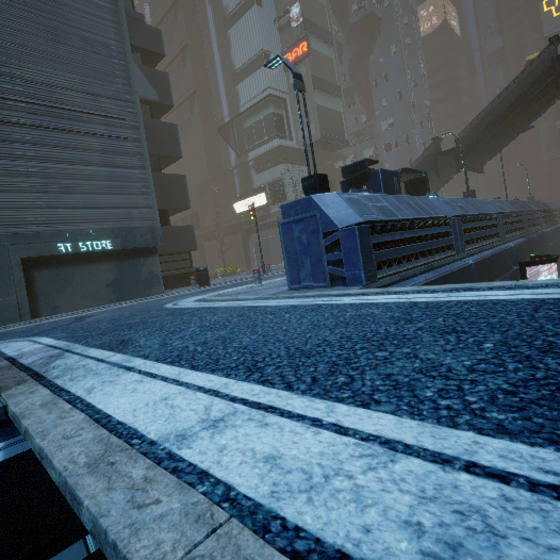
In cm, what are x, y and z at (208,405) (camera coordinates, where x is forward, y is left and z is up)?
(202, 43, -73)

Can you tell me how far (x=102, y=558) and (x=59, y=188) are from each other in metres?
13.0

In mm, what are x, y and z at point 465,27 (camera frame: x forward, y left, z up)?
(69318, -37582, 51444)

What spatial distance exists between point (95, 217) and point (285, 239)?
30.3 ft

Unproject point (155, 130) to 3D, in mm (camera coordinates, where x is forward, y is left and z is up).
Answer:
(18411, 6947, 8363)

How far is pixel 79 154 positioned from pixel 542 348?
15.2m

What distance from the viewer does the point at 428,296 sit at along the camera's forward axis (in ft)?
14.7

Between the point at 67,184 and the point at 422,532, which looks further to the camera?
the point at 67,184

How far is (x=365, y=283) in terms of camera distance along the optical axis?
667cm

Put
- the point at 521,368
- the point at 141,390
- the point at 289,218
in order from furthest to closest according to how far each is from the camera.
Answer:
the point at 289,218 → the point at 141,390 → the point at 521,368

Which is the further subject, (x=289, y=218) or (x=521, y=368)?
(x=289, y=218)

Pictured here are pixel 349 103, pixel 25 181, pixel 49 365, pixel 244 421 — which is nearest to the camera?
pixel 244 421

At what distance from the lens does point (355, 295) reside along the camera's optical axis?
5.77m

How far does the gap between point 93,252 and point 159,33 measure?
47.4ft

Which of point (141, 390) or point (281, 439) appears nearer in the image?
point (281, 439)

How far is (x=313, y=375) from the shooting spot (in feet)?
7.40

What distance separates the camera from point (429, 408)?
162 centimetres

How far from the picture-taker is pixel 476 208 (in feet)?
44.9

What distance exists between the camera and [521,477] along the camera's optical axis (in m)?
1.11

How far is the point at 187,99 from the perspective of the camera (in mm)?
43540

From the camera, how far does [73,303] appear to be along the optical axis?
495 inches

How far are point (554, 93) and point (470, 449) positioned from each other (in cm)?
2866

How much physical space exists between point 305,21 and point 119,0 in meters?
26.2
